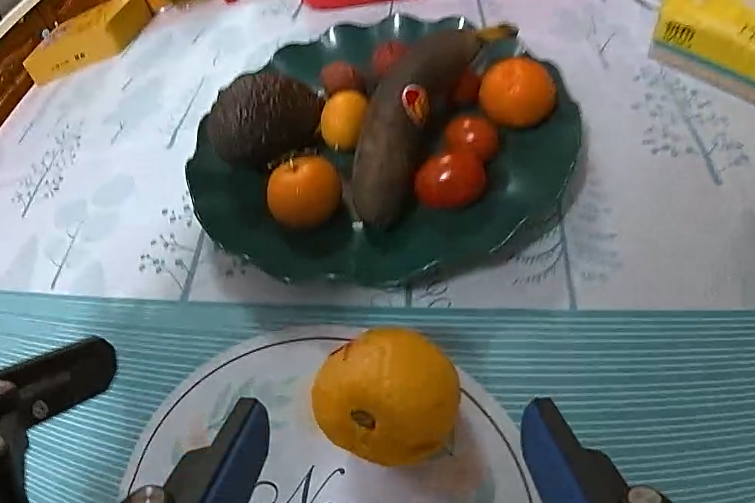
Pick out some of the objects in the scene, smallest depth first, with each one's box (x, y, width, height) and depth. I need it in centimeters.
- orange fruit: [311, 327, 150, 139]; 15.5 cm
- red tomato: [415, 150, 72, 58]; 22.5 cm
- orange fruit: [266, 155, 76, 75]; 22.8 cm
- dark avocado: [352, 25, 165, 204]; 23.1 cm
- dark green plate: [186, 14, 395, 273]; 23.6 cm
- dark avocado: [206, 71, 118, 97]; 23.9 cm
- red tomato: [444, 115, 56, 48]; 24.1 cm
- orange fruit: [478, 57, 78, 71]; 24.2 cm
- orange fruit: [319, 89, 49, 63]; 25.4 cm
- red tomato: [450, 68, 31, 42]; 26.6 cm

